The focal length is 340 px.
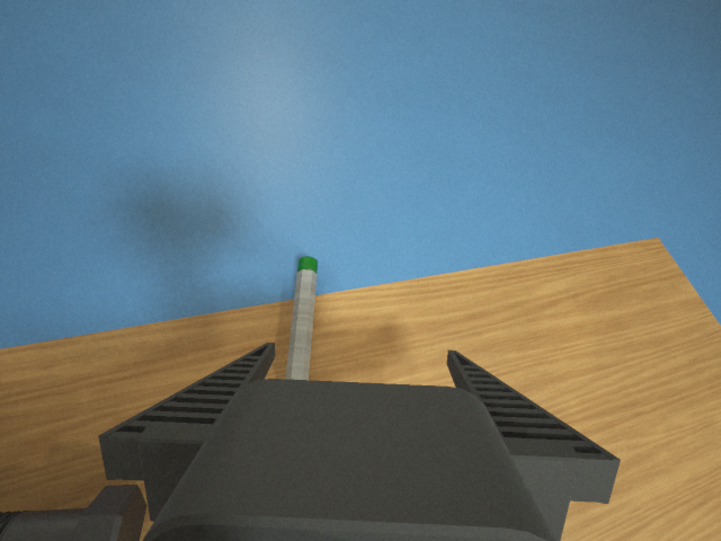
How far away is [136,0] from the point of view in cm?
26.8

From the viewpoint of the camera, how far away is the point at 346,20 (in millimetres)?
311

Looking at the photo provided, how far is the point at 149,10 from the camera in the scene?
0.266 m

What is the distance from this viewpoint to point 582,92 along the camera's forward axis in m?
0.333

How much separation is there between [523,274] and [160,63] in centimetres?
29.3

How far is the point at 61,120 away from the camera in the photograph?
20.5 cm

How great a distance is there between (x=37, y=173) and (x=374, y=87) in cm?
23.2

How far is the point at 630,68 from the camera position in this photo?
14.77 inches

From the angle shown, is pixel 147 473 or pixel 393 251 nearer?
pixel 147 473

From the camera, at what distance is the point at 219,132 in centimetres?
22.4

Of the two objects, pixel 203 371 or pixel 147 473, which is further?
pixel 203 371

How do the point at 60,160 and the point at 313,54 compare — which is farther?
the point at 313,54

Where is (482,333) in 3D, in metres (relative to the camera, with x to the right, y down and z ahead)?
(0.070, 0.036, 0.193)

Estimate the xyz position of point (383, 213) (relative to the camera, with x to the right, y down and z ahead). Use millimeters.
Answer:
(15, -37, 219)

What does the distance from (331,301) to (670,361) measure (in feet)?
0.702

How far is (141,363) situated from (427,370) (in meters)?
0.138

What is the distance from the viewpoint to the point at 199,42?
260mm
